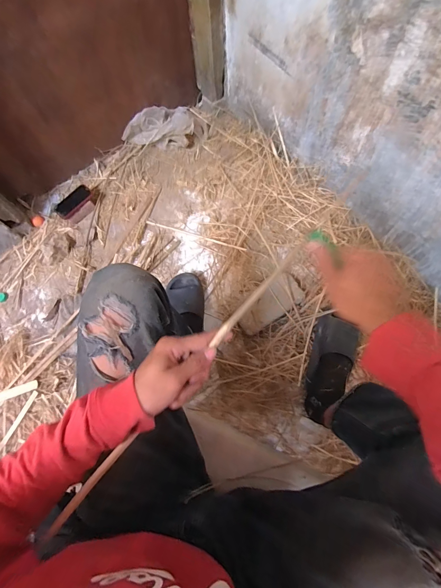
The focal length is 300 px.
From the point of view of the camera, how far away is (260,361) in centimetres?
83.9

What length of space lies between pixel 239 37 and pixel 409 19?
1.831 ft

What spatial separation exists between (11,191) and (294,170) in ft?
3.218

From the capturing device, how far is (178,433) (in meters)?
0.483

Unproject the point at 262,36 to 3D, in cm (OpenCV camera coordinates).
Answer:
(11.8, -71.9, 83.6)

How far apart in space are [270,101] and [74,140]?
672 millimetres

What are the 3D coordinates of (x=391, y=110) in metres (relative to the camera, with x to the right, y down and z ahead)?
(0.381, -0.409, 0.667)

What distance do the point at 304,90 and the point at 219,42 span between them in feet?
1.187

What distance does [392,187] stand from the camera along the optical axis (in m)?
0.777

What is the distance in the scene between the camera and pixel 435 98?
1.911 feet

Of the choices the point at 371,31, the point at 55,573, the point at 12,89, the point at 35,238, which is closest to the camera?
the point at 55,573

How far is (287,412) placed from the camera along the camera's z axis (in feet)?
2.735

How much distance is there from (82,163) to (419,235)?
112.0cm

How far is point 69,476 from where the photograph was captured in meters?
0.361

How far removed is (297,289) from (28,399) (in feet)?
2.771

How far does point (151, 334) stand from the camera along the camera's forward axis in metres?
0.418

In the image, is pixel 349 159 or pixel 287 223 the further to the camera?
pixel 287 223

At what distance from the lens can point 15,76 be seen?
2.635 feet

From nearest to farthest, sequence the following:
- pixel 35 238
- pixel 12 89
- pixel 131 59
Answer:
pixel 12 89 → pixel 131 59 → pixel 35 238

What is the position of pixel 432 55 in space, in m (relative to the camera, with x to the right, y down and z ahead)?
(0.387, -0.435, 0.546)

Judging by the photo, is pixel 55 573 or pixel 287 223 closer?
pixel 55 573

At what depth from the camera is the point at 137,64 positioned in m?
0.962
